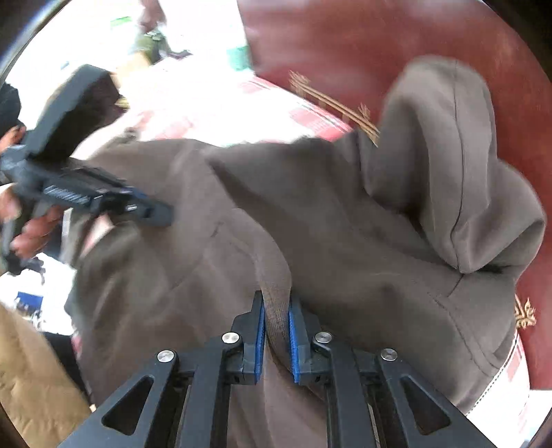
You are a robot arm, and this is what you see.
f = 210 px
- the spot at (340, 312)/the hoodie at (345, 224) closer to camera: spot at (340, 312)
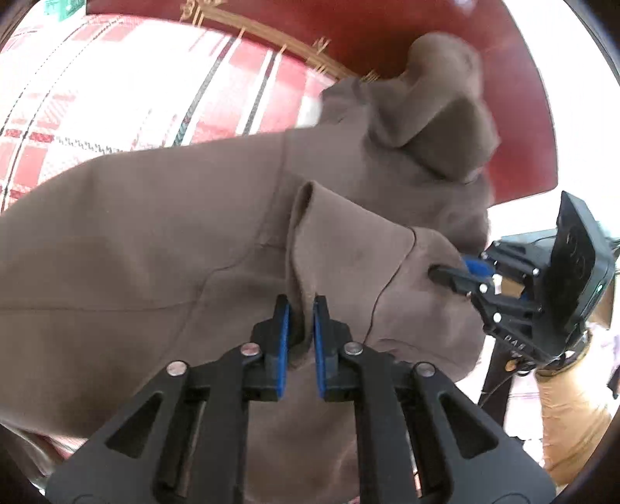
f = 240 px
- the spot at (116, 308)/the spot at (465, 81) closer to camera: spot at (116, 308)
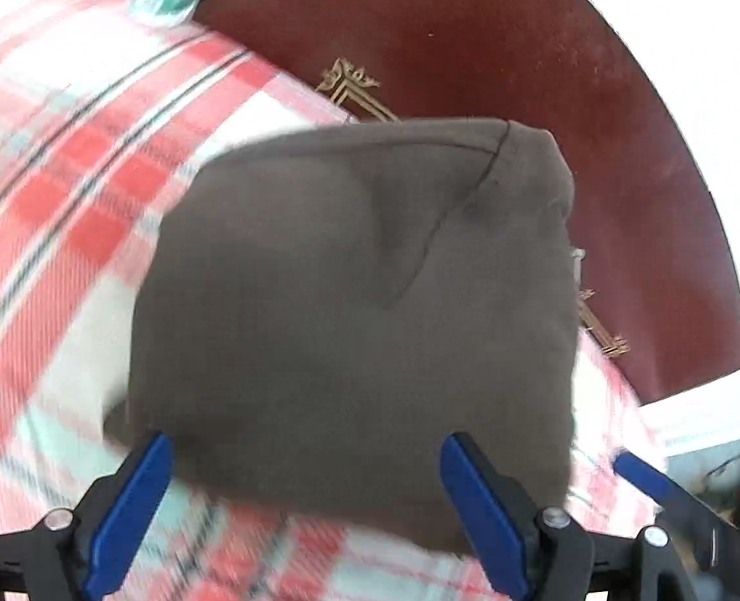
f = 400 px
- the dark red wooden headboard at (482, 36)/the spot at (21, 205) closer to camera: spot at (21, 205)
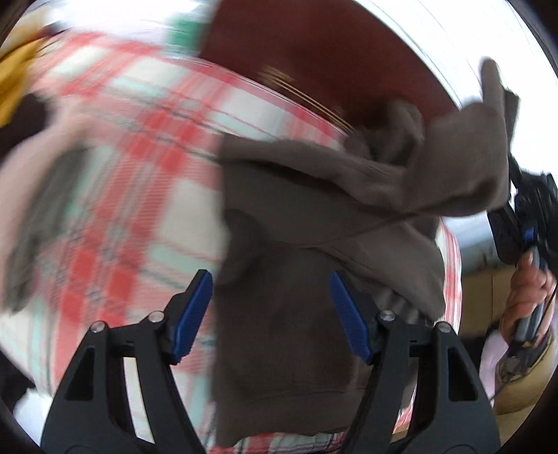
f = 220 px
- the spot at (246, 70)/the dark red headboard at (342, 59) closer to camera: dark red headboard at (342, 59)
